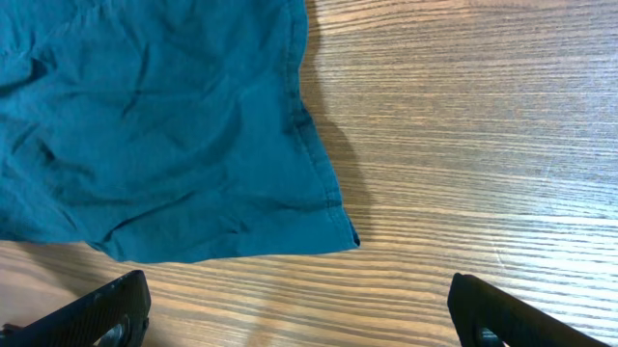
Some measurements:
Operator: Say the depth of the blue fabric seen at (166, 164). Tell me briefly.
Robot: 260 mm from the camera.
Operator: left or right for the blue fabric
Tell me briefly.
Robot: Left!
